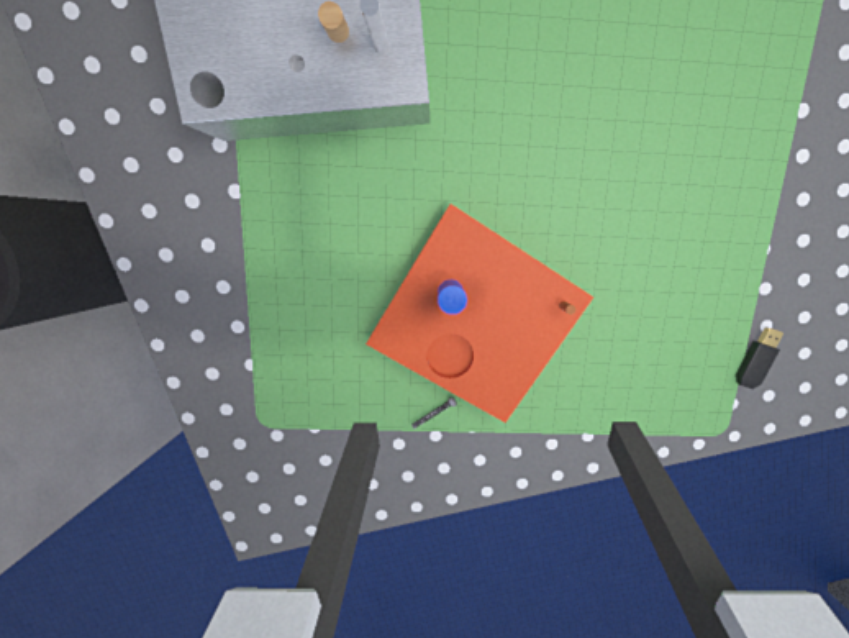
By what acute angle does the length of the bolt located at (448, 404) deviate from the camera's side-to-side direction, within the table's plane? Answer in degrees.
About 34 degrees.

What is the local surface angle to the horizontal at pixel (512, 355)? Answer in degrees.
About 0 degrees.

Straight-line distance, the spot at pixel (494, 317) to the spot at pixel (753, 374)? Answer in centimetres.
About 20 cm.

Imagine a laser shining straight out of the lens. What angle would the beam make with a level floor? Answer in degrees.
About 76 degrees.

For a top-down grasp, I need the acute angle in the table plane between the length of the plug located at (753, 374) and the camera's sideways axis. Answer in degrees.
About 72 degrees.

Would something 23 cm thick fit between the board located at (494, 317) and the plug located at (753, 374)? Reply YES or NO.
NO.

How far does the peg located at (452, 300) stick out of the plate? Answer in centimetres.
About 3 cm.

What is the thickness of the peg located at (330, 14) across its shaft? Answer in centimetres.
About 1 cm.

